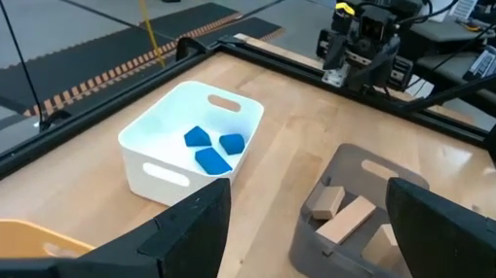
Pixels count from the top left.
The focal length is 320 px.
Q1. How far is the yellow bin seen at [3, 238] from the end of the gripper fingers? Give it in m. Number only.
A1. 0.298

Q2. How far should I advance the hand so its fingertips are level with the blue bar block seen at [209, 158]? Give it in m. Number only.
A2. 0.332

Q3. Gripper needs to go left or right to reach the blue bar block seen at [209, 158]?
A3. left

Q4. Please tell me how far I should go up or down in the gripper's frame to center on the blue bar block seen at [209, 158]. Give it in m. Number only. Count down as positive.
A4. 0.132

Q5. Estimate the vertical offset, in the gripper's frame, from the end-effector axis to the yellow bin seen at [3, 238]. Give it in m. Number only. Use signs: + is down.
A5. 0.114

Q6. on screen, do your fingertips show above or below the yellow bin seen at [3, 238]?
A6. above

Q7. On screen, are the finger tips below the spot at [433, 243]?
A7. no

